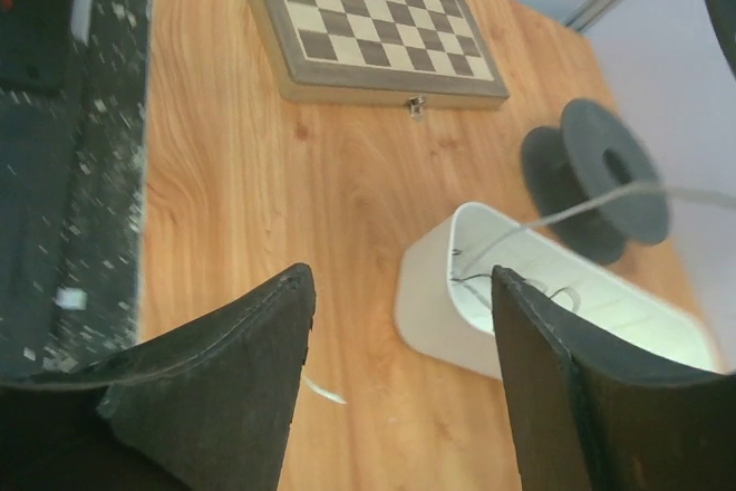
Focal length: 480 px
<question>First claim: the small white scrap at (69, 296) is not nearer the camera than the spool at (584, 159). Second claim: the spool at (584, 159) is not nearer the camera than the small white scrap at (69, 296). Which is accurate, the second claim or the first claim? Return JSON.</question>
<answer>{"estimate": "the second claim"}</answer>
<question>Should a stitched panorama frame go on the right or left edge to reveal more space on the small white scrap at (69, 296)'s side of the gripper? Return JSON.</question>
<answer>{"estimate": "left"}</answer>
<question>Would you need to subtract from the spool at (584, 159)'s x-coordinate to reach the centre's x? Return JSON.</question>
<answer>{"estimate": "yes"}</answer>
<question>Suppose something hits the spool at (584, 159) on the side next to the small white scrap at (69, 296). Does the spool at (584, 159) move left or right in the image? Return JSON.</question>
<answer>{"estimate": "right"}</answer>
<question>With a depth crop keeping only points closer than some threshold, which of the small white scrap at (69, 296) or the spool at (584, 159) could be kept while the other is removed? Return JSON.</question>
<answer>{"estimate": "the small white scrap"}</answer>
